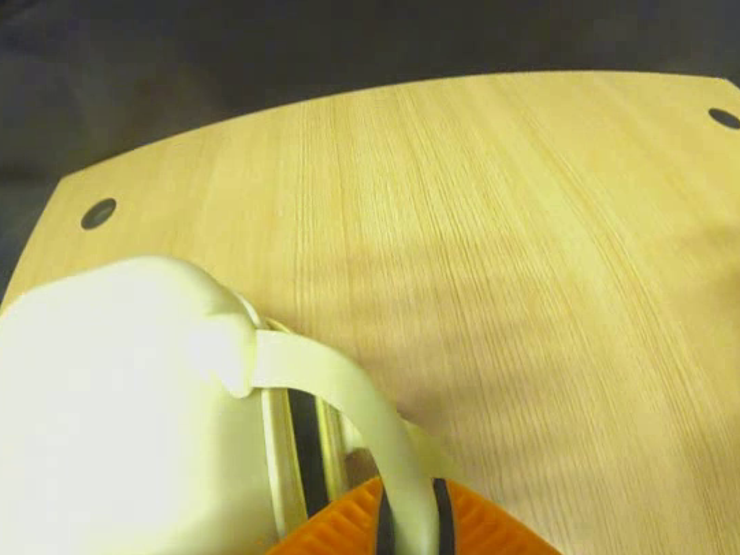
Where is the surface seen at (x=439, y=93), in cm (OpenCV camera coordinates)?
(7.8, -25.3, 48.2)

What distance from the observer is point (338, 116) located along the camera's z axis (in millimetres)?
480

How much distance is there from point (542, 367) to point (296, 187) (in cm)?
28.5

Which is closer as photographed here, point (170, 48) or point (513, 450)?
point (513, 450)

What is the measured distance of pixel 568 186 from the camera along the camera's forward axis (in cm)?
35.8

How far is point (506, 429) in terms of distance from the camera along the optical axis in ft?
0.795

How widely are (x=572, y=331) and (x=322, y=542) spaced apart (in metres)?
0.235

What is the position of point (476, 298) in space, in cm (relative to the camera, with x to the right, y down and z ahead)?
(7.5, 1.7, 30.1)

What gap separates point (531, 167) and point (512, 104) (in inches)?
5.16

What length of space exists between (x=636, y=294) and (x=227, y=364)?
0.282 m

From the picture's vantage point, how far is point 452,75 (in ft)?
1.516

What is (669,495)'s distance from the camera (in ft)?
0.619

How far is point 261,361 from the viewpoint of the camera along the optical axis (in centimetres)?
14.8

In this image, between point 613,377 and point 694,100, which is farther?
point 694,100

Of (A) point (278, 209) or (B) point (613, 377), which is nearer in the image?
(B) point (613, 377)

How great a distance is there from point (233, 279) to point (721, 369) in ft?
1.267

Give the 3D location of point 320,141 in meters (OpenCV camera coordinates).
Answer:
(-0.055, -0.167, 0.452)

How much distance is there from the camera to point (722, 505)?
0.561 ft

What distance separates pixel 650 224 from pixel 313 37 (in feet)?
1.343

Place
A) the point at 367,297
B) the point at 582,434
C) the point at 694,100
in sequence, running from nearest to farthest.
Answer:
the point at 582,434 → the point at 367,297 → the point at 694,100

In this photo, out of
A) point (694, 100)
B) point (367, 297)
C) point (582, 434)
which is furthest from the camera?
point (694, 100)

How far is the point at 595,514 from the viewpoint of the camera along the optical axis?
0.641 ft

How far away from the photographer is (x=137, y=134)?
0.503m
